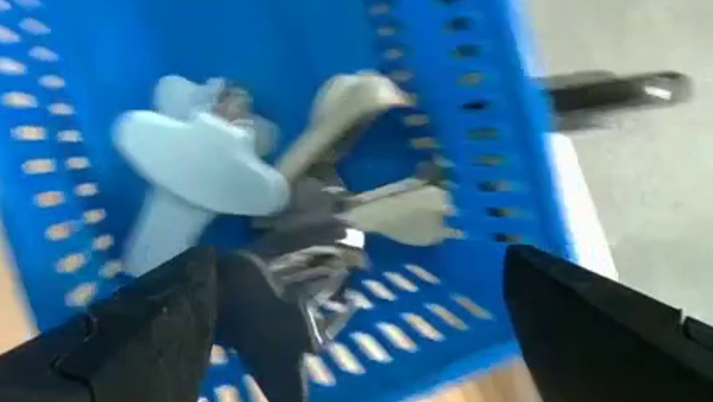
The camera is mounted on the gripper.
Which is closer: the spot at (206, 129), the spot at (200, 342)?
spot at (200, 342)

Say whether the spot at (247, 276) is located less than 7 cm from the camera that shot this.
nope

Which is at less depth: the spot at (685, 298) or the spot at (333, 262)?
spot at (333, 262)

